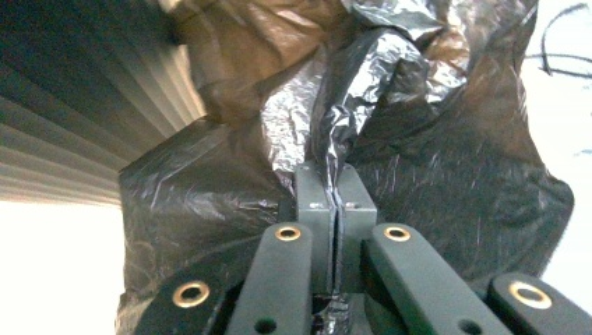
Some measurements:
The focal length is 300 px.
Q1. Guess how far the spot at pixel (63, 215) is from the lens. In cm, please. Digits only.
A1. 28.7

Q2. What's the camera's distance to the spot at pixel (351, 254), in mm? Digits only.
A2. 83

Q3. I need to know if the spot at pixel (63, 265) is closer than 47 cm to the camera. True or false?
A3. True.

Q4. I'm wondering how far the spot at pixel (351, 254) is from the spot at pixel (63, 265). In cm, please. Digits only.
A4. 30.5

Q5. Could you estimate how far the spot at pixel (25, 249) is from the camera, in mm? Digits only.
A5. 278

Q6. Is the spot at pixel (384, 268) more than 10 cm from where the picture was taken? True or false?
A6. False.

